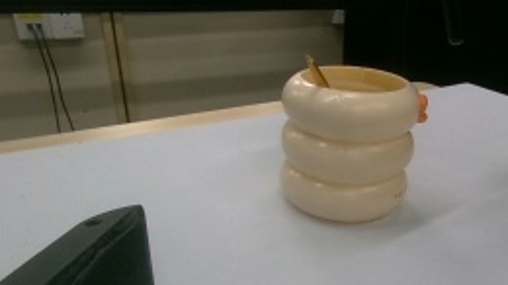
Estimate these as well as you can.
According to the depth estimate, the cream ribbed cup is 29 cm from the camera.
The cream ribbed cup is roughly 10 cm across.
